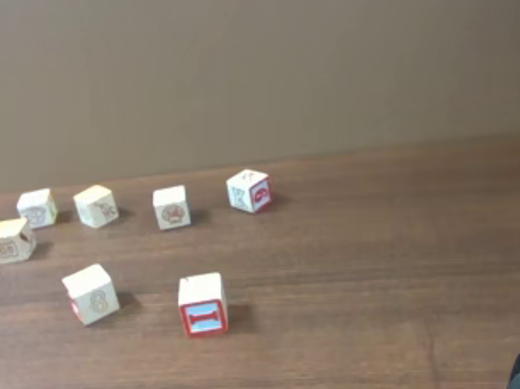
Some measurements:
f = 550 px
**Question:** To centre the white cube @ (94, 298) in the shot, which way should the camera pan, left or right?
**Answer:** Left.

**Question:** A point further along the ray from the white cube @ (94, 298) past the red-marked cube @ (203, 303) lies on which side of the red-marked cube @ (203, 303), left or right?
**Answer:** Right.

